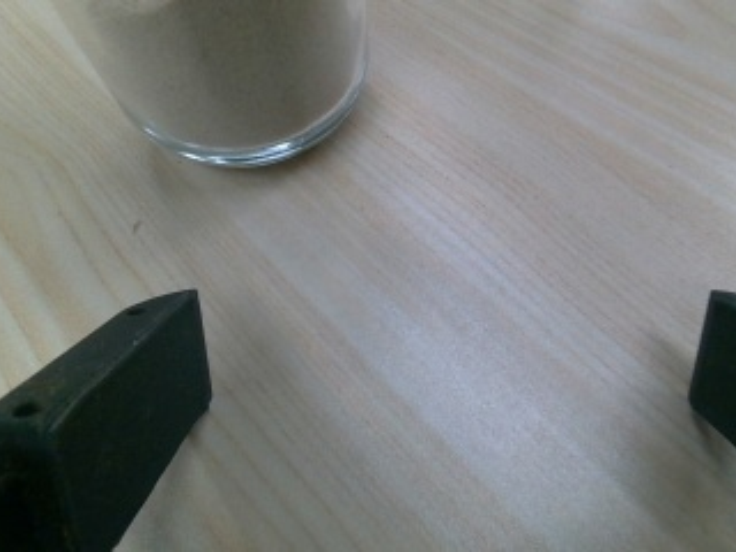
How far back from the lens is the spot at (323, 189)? 4.8 in
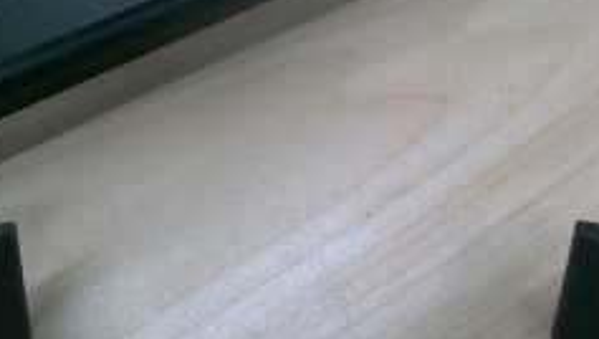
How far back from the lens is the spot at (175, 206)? 6.0 in
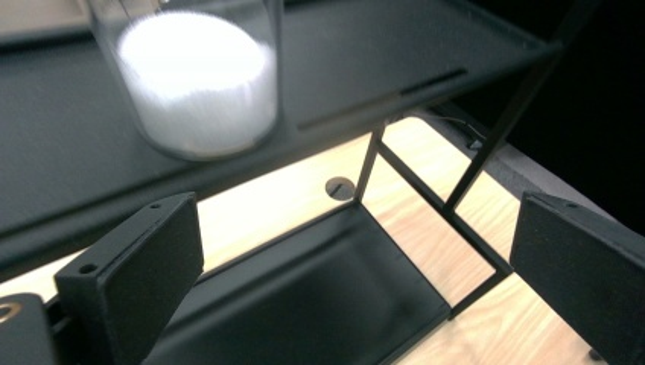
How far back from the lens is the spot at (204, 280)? 15.3 in
